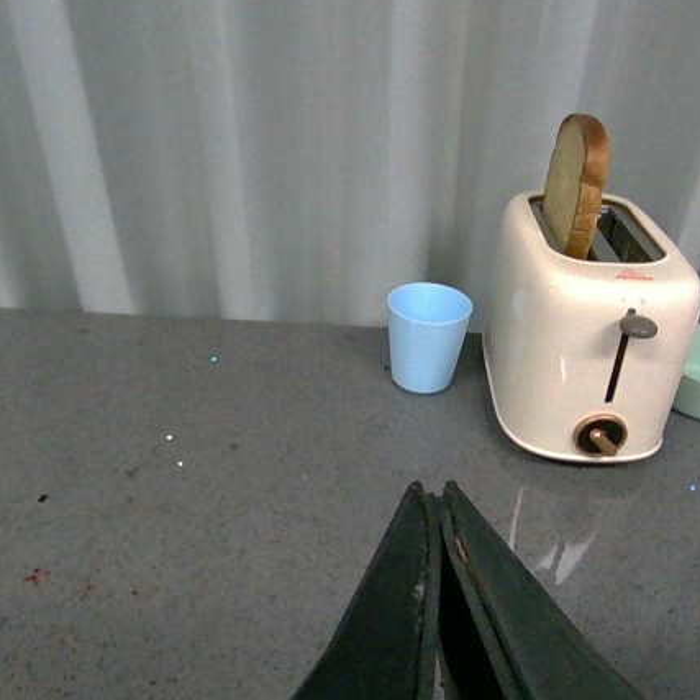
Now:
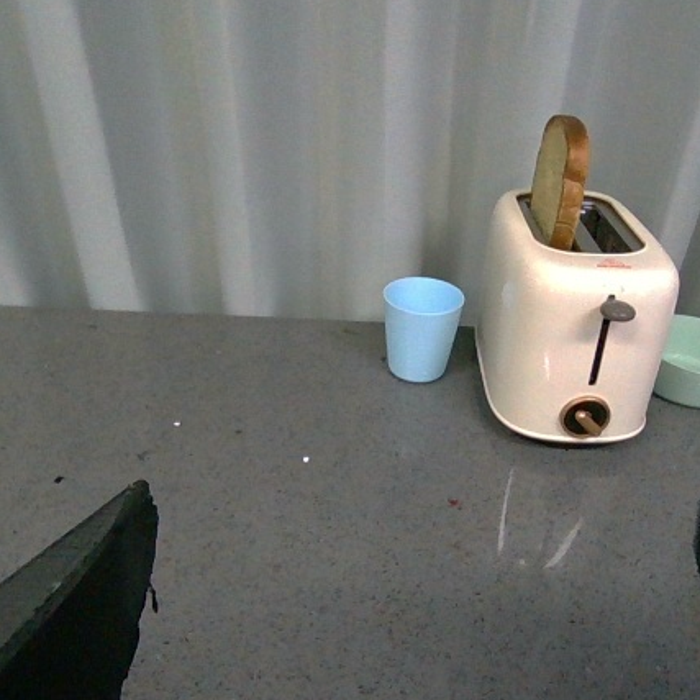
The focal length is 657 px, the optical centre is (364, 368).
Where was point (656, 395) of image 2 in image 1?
[674, 411]
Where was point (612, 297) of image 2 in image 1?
[632, 312]
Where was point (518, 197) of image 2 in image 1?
[530, 200]
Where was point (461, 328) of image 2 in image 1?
[469, 336]
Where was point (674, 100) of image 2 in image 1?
[695, 99]
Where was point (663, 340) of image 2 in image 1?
[684, 356]
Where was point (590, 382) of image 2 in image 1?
[607, 400]
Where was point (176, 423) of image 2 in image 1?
[168, 437]
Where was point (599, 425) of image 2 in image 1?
[614, 444]
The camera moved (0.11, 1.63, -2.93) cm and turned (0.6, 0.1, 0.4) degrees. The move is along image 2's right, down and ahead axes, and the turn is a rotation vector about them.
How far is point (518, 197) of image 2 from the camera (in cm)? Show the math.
In image 1: (530, 200)
Lens distortion: small
Without the rotation = (530, 200) rotated by (-0.6, -0.1, -0.4) degrees = (527, 206)
Shift in x = 527 − 518 = 9 px, too small to triangulate
Depth ≈ 62.4 cm
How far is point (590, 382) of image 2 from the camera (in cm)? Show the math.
In image 1: (607, 400)
Lens distortion: small
Without the rotation = (607, 400) rotated by (-0.6, -0.1, -0.4) degrees = (606, 405)
Shift in y = 405 − 382 = 23 px
Pixels from centre = 405 − 368 = 37 px
Depth = (focal length × move down − pixels from centre × move ahead) / shift = (657 × 1.63 − 37 × (-2.93)) / 23 = (1070.91 − (-108.41)) / 23 = 1179.32 / 23 = 51.3 cm
